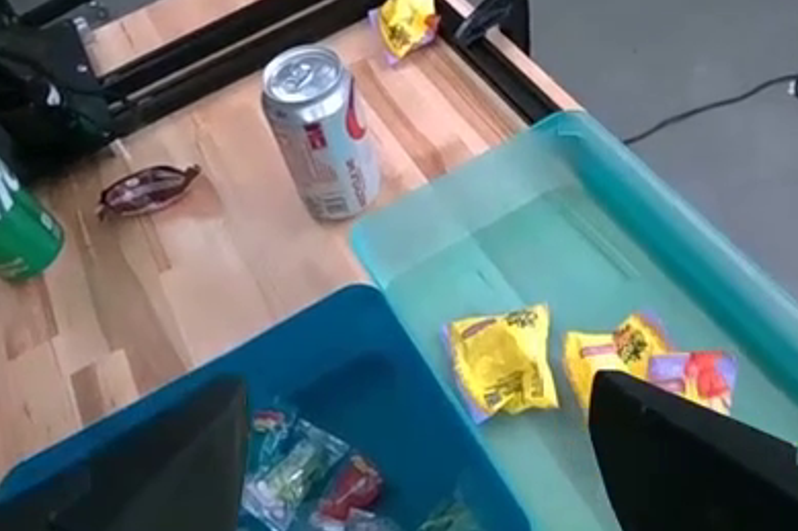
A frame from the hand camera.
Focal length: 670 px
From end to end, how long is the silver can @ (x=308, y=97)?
~12.6 cm
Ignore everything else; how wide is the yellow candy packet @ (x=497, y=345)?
~5.9 cm
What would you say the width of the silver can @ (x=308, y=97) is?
~5.9 cm
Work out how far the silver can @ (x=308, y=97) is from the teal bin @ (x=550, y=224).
~19.7 cm
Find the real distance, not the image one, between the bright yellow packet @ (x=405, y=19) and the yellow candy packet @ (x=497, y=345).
~33.4 cm
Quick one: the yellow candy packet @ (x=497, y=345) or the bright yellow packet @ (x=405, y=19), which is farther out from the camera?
The bright yellow packet
